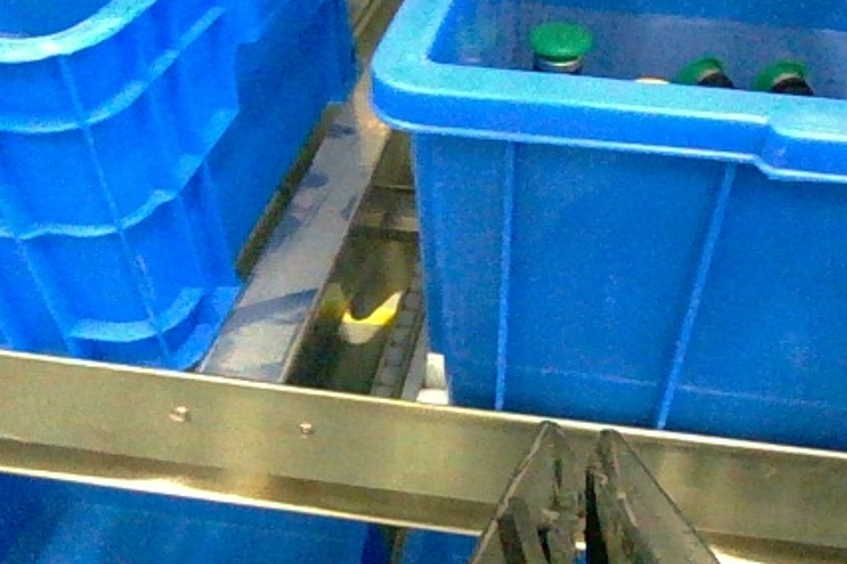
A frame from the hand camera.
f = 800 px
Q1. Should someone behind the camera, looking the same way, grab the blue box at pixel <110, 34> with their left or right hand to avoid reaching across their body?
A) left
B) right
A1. A

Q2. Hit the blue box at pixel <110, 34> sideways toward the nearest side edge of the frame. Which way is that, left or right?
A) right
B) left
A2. B

